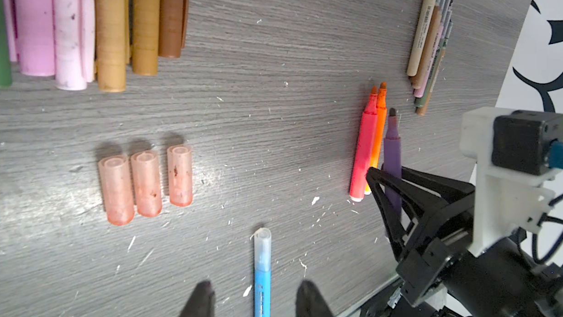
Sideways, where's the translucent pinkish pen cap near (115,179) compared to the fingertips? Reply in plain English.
To be in line with the translucent pinkish pen cap near (115,179), the fingertips should slide 0.074 m left.

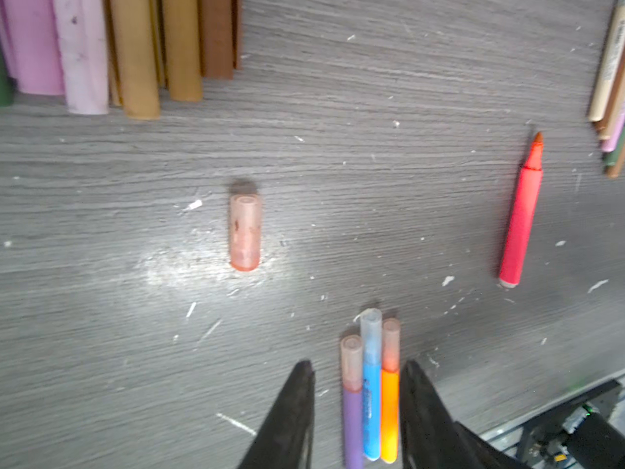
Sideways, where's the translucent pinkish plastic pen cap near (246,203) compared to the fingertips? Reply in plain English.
To be in line with the translucent pinkish plastic pen cap near (246,203), the fingertips should slide 0.052 m left.

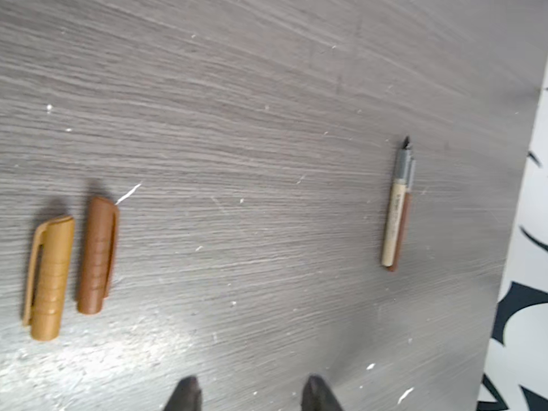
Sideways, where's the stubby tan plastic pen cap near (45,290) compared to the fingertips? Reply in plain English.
To be in line with the stubby tan plastic pen cap near (45,290), the fingertips should slide 0.097 m left.

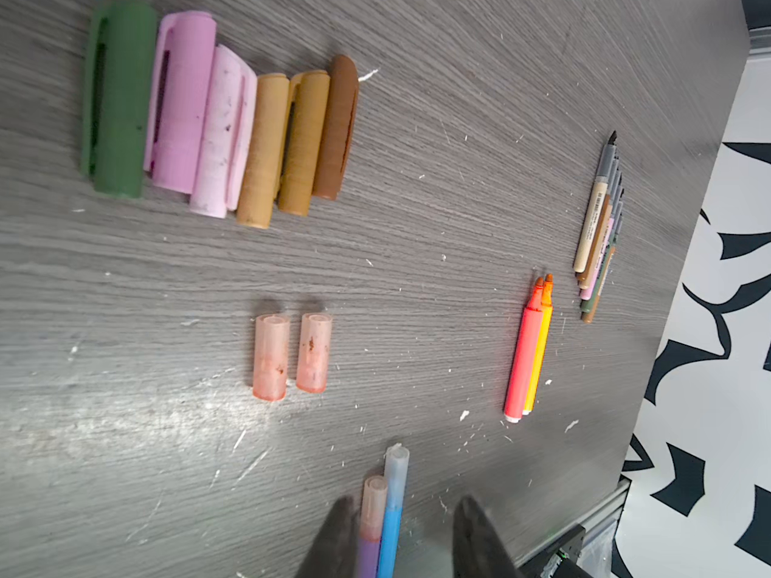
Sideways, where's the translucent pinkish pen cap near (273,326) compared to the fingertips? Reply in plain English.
To be in line with the translucent pinkish pen cap near (273,326), the fingertips should slide 0.056 m left.

